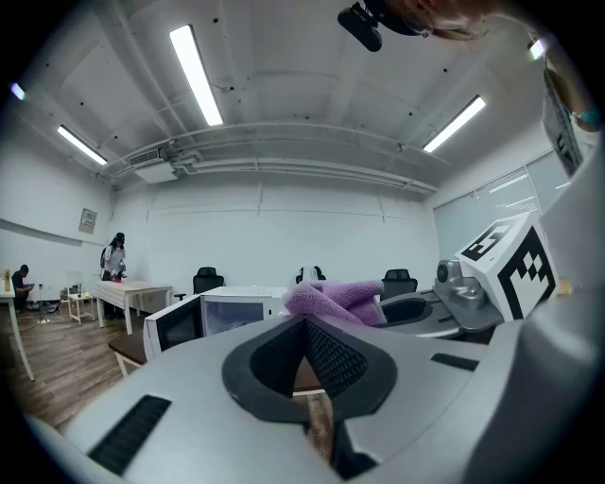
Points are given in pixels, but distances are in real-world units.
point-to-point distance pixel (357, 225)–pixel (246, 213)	7 ft.
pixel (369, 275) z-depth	8 ft.
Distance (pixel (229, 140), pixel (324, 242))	8 ft.
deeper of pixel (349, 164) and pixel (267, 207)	Pixel (267, 207).
